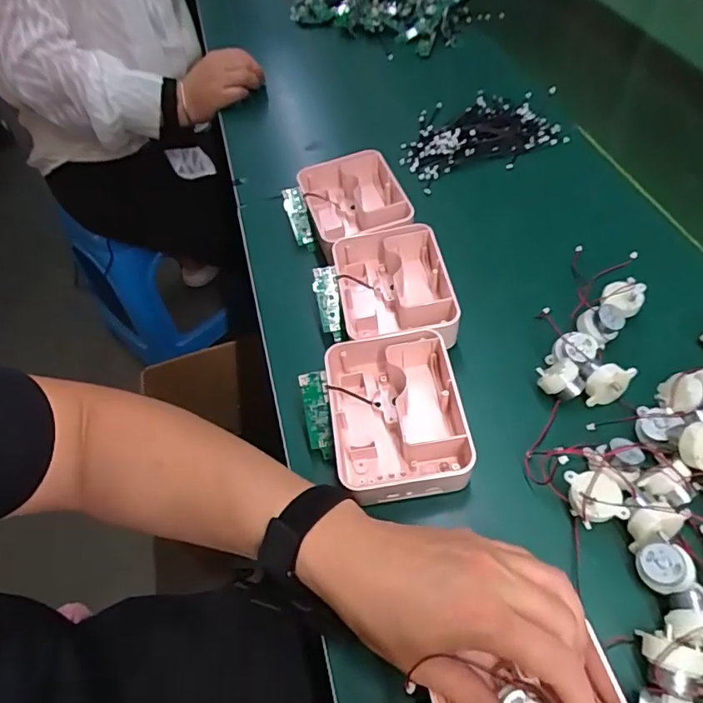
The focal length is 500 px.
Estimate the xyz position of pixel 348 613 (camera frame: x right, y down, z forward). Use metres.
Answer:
(-0.002, 0.142, 0.272)

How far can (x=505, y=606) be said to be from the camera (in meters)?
0.251

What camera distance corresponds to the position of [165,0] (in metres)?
0.771

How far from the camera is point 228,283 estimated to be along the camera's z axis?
61.72 inches

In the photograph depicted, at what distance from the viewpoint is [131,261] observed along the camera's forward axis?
104.2 cm

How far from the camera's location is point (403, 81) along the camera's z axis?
922 mm

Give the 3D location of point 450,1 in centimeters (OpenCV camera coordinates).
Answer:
(15.3, -54.1, 77.5)

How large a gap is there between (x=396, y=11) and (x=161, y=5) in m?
0.367

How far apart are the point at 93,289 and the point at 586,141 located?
1171mm

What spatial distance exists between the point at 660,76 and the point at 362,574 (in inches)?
42.11

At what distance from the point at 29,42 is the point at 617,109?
981 mm

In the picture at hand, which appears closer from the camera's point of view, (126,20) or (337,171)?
(337,171)

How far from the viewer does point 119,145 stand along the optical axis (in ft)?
2.503

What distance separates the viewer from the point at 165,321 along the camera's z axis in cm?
118.8

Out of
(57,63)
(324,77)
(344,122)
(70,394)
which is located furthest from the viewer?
(344,122)

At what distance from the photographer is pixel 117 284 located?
1092 mm

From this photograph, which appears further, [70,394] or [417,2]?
[417,2]

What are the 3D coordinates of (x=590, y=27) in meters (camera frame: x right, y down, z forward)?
(0.426, -0.578, 0.896)

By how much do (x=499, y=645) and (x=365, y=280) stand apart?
33.8cm

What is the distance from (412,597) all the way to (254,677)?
21.9 centimetres

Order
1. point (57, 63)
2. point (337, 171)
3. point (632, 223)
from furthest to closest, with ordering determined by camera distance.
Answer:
point (57, 63), point (337, 171), point (632, 223)

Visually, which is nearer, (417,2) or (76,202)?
(417,2)

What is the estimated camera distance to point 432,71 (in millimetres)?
866
